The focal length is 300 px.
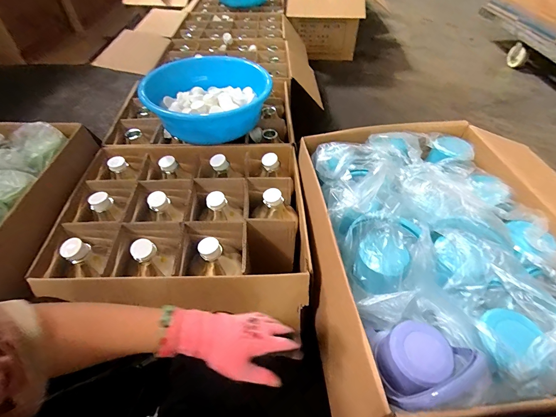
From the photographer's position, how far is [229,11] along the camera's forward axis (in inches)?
73.03

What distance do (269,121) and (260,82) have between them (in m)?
0.166

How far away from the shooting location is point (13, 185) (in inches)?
26.87

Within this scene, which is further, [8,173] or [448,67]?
[448,67]

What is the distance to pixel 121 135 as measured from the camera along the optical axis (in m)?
0.955

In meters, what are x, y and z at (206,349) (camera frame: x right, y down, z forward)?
(-0.082, 0.163, 0.341)

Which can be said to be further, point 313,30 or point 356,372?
point 313,30

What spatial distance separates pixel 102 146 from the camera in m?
0.872

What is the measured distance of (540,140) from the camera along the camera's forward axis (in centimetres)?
148.7

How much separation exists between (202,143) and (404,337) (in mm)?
738

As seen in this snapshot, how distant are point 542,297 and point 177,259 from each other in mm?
677

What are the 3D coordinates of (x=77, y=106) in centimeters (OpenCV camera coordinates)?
(-117.5, -59.5, 173.0)

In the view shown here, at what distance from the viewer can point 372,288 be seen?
566mm

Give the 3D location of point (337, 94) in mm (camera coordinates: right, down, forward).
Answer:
(370, -711, 1846)

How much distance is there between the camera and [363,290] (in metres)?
0.577

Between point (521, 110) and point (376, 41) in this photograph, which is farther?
point (376, 41)

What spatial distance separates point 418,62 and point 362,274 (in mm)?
2010

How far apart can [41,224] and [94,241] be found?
0.222 metres

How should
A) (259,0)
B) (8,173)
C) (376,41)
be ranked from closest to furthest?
(8,173) → (259,0) → (376,41)

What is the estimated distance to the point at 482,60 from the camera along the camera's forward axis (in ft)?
6.924

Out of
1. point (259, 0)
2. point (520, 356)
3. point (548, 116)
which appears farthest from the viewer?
point (259, 0)

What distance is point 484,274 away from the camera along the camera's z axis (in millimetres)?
544

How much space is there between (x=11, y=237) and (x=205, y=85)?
2.386 feet
